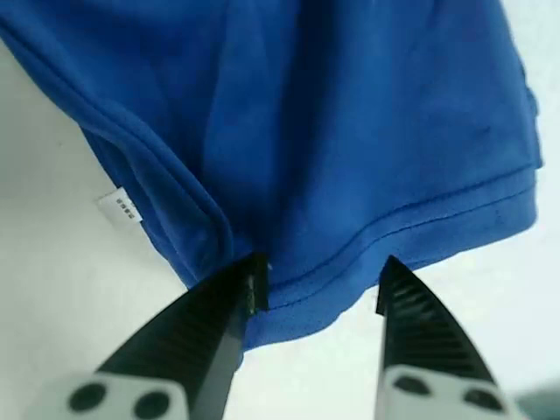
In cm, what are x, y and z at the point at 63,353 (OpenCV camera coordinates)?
(-10.1, 6.4, 17.8)

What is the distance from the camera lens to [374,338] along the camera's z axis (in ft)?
0.59

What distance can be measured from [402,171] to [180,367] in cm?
10.5

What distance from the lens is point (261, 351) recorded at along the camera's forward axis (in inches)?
7.11

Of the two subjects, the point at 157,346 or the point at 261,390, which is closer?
the point at 157,346

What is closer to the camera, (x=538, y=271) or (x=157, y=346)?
(x=157, y=346)

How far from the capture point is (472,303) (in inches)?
6.87

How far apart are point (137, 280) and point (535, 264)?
16.9 centimetres

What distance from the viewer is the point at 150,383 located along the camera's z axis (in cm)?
7.4

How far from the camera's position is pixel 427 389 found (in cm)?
7.4

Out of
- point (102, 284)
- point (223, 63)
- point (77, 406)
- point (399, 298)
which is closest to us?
point (77, 406)

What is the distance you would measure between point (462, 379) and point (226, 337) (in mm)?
53

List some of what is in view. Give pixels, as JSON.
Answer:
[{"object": "white label", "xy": [119, 209]}]

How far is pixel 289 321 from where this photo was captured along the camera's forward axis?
0.513 ft

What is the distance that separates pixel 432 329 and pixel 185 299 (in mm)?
63

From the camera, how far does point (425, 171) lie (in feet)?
0.49

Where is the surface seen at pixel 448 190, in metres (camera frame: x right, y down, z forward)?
(0.061, -0.008, 0.149)

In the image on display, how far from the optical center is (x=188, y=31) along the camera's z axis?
0.13 m
